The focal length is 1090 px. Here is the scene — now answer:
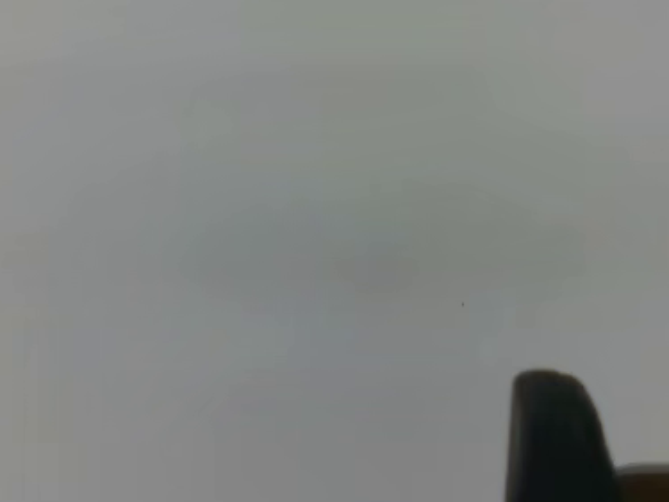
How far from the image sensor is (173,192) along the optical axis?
0.519 m

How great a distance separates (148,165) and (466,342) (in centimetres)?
17.3

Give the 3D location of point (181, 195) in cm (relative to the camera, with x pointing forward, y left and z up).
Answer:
(51.8, 7.3, 2.6)

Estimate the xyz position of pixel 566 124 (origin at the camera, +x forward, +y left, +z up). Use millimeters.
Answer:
(524, -112, 61)

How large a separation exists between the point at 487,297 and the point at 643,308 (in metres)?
0.069

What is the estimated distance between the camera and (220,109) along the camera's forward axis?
53.5 cm

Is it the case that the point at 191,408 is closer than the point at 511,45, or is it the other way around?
the point at 191,408

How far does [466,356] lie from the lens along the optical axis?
18.99 inches

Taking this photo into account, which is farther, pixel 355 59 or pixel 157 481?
pixel 355 59

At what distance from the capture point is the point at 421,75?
0.538 m

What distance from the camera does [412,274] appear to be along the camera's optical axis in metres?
0.498

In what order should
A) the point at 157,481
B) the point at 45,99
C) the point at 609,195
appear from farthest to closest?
1. the point at 45,99
2. the point at 609,195
3. the point at 157,481

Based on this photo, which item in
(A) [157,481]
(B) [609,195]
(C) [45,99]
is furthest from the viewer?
(C) [45,99]

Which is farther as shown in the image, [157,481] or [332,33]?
[332,33]

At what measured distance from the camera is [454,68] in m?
0.539

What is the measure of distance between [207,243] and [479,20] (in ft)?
0.587

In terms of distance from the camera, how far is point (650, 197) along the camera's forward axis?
507 millimetres

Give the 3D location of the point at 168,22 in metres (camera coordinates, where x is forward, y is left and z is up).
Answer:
(0.556, 0.085, 0.117)

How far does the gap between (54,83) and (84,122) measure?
0.028 meters

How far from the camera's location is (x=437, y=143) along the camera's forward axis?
1.715 feet

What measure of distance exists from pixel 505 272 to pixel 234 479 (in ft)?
0.494

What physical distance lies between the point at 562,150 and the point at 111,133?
0.716 feet

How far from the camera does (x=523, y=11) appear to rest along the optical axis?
0.549 metres
